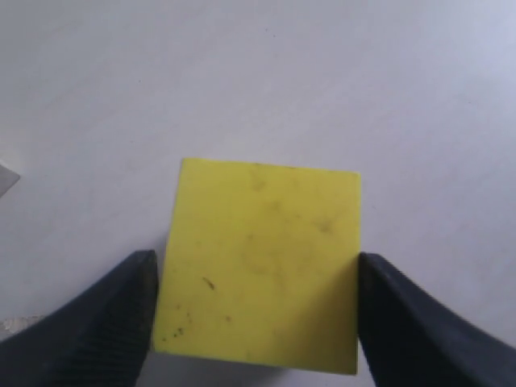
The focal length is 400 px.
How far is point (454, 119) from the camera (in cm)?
29.6
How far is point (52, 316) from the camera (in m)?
0.080
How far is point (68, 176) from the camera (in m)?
0.269
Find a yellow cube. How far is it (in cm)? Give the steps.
Pixel: (259, 289)
Opposite edges: (253, 362), (273, 165)
Size in the image = sqrt((273 - 253)^2 + (362 - 165)^2) = 198 px
Actual size ≈ 5.9 cm
Depth = focal length * actual size / size in the image = 400 * 5.9 / 198 = 11.9 cm
